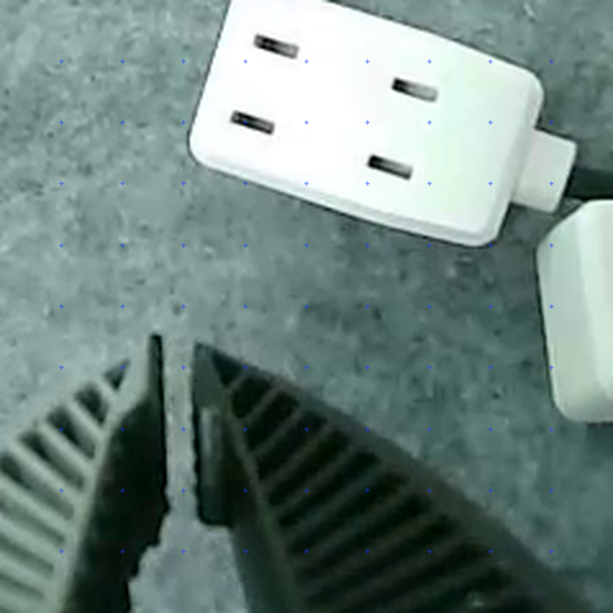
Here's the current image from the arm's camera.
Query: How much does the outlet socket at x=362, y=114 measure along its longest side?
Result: roughly 57 millimeters
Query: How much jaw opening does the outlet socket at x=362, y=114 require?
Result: roughly 29 millimeters
